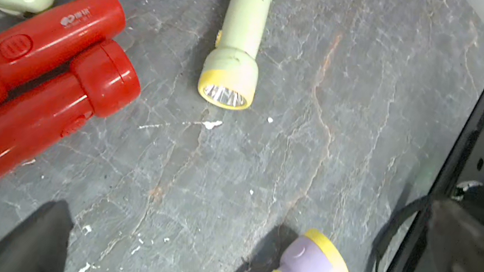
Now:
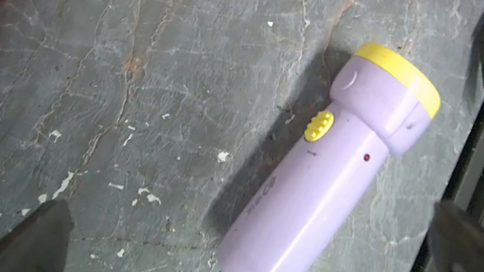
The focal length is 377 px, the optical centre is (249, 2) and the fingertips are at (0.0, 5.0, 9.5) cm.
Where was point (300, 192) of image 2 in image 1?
out of view
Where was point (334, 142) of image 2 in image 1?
out of view
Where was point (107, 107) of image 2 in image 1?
[129, 219]
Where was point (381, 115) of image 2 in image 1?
out of view
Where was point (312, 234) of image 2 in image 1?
out of view
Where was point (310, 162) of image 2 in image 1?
out of view
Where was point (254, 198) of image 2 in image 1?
out of view
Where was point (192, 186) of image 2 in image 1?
out of view
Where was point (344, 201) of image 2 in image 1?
out of view
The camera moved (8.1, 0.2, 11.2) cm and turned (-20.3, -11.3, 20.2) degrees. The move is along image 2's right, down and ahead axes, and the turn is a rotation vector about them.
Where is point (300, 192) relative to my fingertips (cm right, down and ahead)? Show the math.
In image 1: out of view, so can't triangulate
Depth by eye ≈ 16.6 cm
Right of the camera ≈ 2.3 cm
Down from the camera ≈ 7.9 cm
Offset = (right, down, depth) − fingertips = (2.3, 7.9, 16.6) − (0.0, 5.0, 9.5) = (2.3, 2.9, 7.1) cm
Between the fingers? no
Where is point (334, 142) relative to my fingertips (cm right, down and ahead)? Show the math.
In image 1: out of view, so can't triangulate
Depth by eye ≈ 17.0 cm
Right of the camera ≈ 3.8 cm
Down from the camera ≈ 6.0 cm
Offset = (right, down, depth) − fingertips = (3.8, 6.0, 17.0) − (0.0, 5.0, 9.5) = (3.8, 1.0, 7.5) cm
Between the fingers? no
